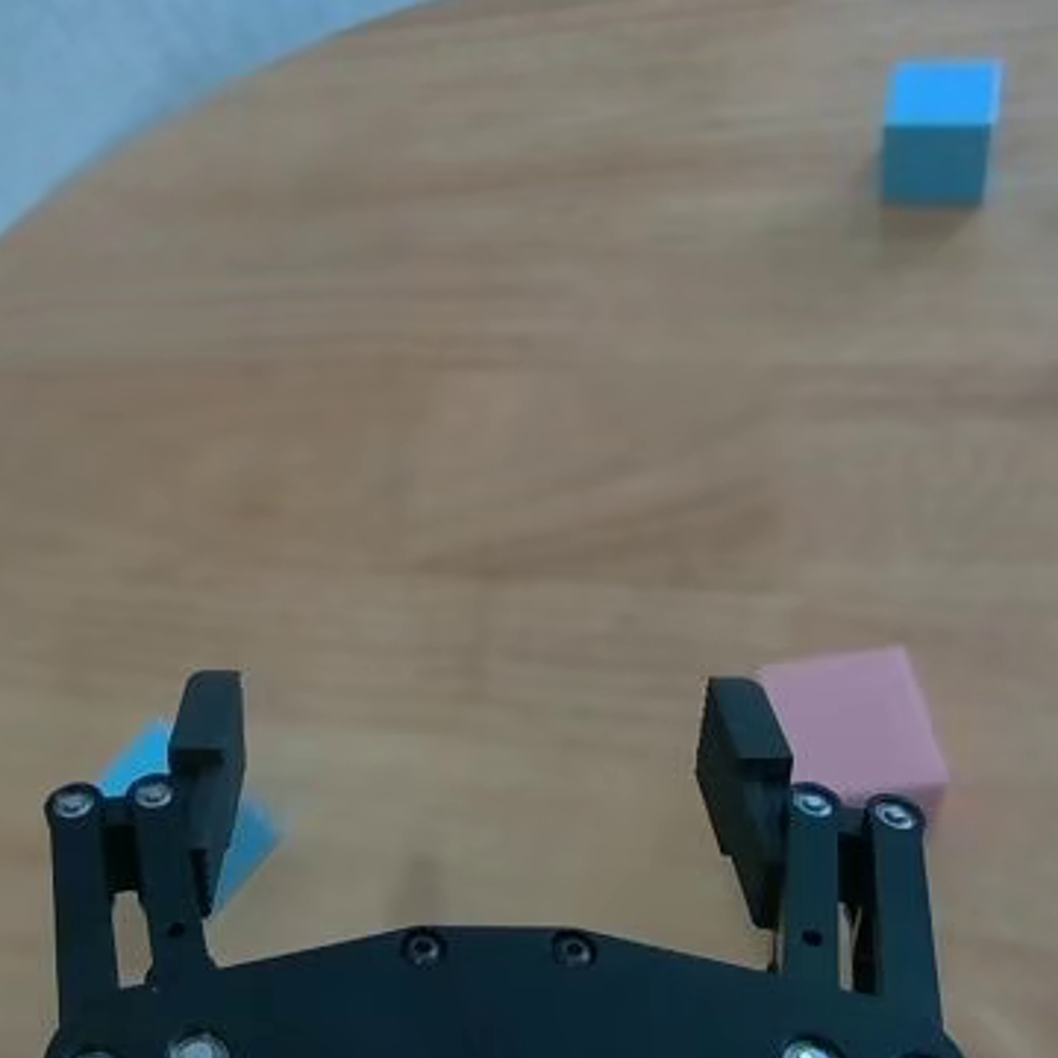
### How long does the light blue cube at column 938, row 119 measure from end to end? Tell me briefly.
That's around 42 mm.

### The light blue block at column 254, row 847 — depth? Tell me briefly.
It's roughly 278 mm from the lens.

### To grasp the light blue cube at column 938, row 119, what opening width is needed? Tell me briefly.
Around 29 mm, I'd say.

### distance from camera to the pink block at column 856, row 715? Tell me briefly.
232 mm or so.

